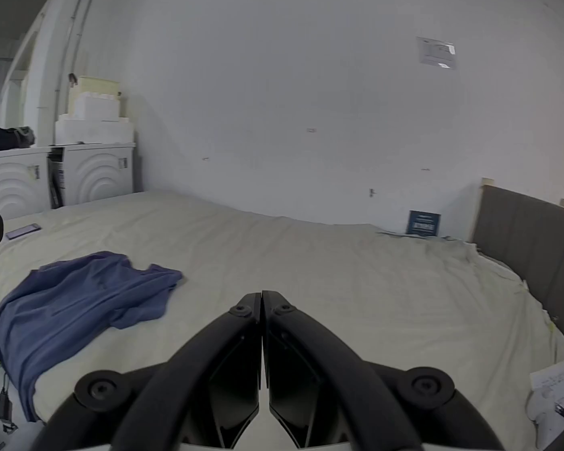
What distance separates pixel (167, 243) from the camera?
0.712 m
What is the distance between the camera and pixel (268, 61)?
1.042 m
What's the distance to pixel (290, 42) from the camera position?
0.974 m
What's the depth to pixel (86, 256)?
0.493 m
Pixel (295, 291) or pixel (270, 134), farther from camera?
pixel (270, 134)
